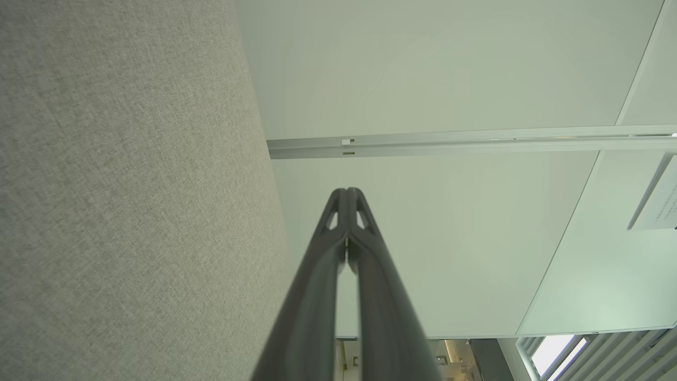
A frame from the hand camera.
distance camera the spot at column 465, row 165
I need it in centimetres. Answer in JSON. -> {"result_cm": 66}
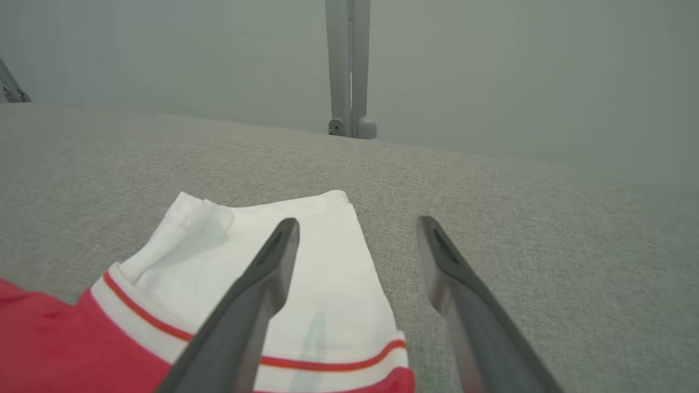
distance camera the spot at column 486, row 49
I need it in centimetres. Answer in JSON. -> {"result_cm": 44}
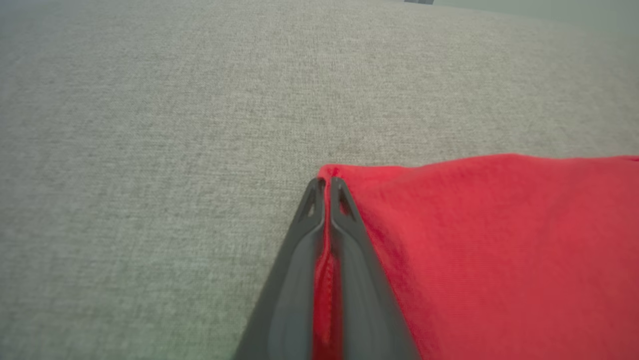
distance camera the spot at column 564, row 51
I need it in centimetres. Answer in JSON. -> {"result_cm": 17}
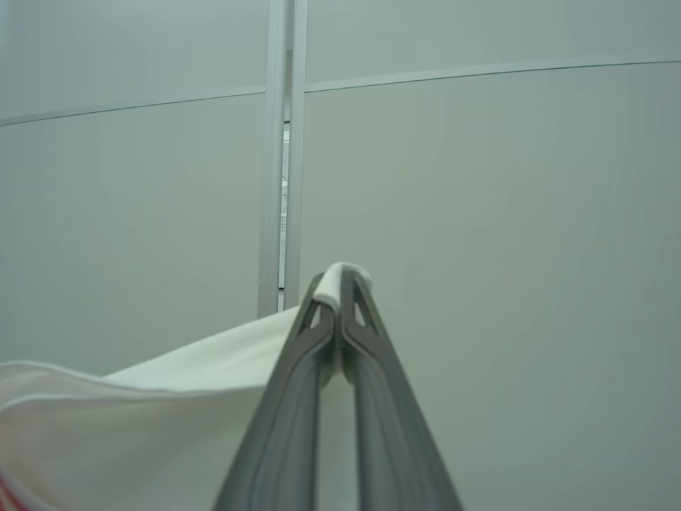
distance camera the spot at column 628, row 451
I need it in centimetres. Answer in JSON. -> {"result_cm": 42}
